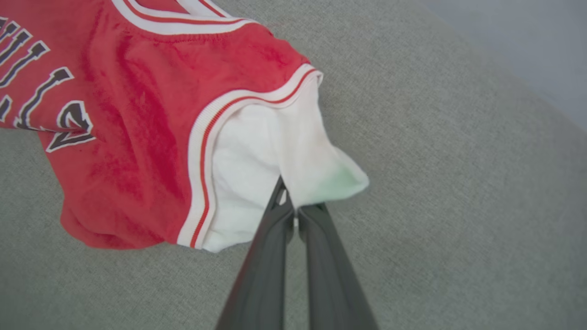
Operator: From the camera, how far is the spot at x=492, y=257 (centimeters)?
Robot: 17.4 cm
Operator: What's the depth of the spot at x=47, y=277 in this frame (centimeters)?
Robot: 16.0 cm
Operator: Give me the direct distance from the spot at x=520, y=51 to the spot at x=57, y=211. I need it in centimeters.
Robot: 57.5 cm
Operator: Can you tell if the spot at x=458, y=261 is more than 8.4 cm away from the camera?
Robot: Yes
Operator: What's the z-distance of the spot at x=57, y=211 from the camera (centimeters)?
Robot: 16.2 cm
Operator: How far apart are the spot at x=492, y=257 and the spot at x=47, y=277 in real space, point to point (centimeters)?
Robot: 35.2 cm
